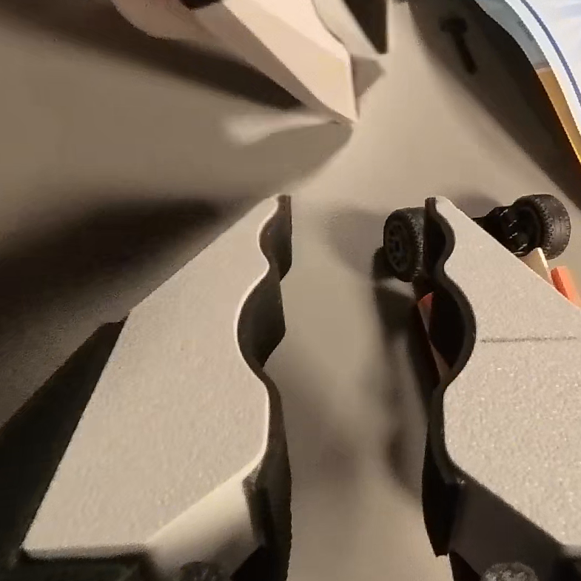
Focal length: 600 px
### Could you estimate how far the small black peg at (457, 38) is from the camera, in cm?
The small black peg at (457, 38) appears at a camera distance of 21.4 centimetres.

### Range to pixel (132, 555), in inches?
Measured from the camera, pixel (132, 555) is 2.7 inches away.

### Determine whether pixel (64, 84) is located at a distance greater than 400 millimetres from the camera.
No.

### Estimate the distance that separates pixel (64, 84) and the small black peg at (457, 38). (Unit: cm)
A straight line from pixel (64, 84) to the small black peg at (457, 38) would be 13.8 centimetres long.

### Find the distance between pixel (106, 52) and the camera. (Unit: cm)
The camera is separated from pixel (106, 52) by 18.1 centimetres.

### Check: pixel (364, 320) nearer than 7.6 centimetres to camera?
No.

